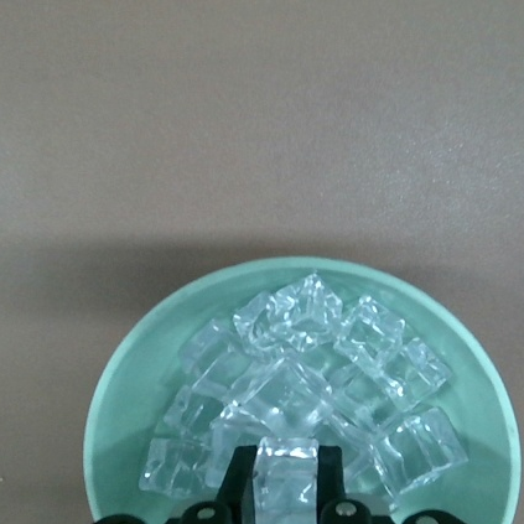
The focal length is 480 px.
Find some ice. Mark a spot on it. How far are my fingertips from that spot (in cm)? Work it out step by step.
Where the fingertips would meet: at (287, 473), depth: about 16.4 cm
Ice: at (421, 449), depth: about 16.9 cm
Forward = object depth - fingertip depth = 16.9 - 16.4 = 0.5 cm
Right of the fingertips: about 4.7 cm
Down from the fingertips: about -0.7 cm
Distance = sqrt(forward^2 + right^2 + down^2) = sqrt(0.5^2 + 4.7^2 + (-0.7)^2) = 4.8 cm
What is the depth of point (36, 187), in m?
0.19
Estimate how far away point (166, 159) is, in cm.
18.7
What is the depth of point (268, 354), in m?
0.17
